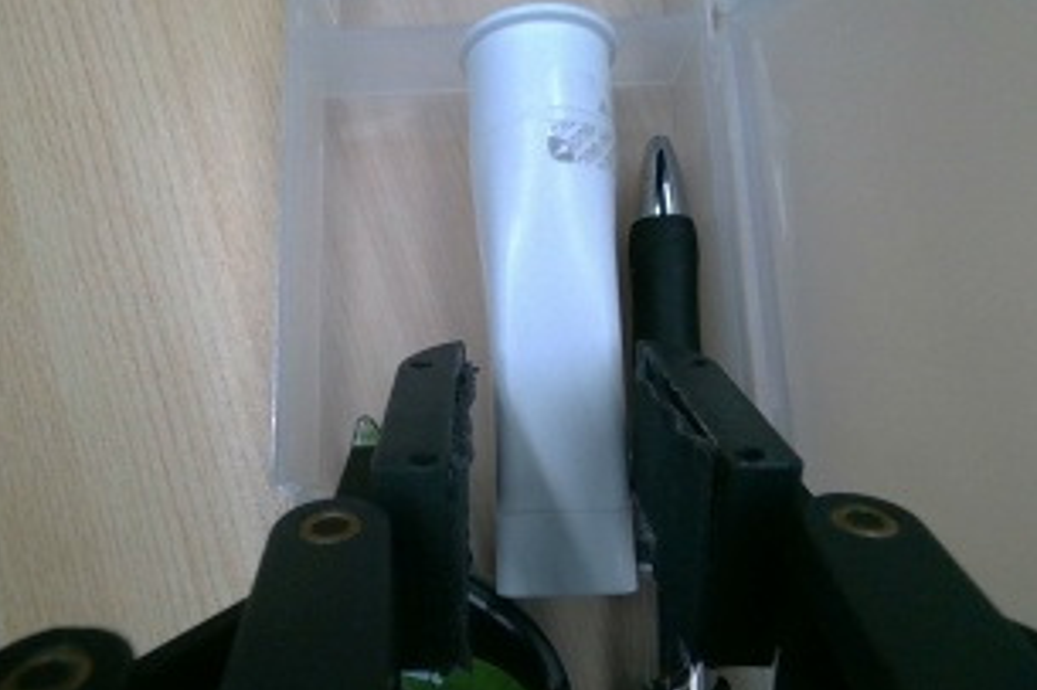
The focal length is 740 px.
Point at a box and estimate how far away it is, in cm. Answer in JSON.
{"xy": [300, 283], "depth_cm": 13.4}
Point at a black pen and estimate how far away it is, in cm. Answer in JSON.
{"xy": [661, 266], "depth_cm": 12.3}
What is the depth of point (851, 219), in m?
0.135
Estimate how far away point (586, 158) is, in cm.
8.7
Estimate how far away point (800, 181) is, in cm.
13.6
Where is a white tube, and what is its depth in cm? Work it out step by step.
Position in the image: (552, 249)
Endpoints: (537, 8), (560, 592)
Apparent size = √((560 - 537)² + (592 - 8)²) = 584 px
Actual size ≈ 6.9 cm
Distance = focal length · actual size / apparent size = 740 · 6.9 / 584 = 8.7 cm
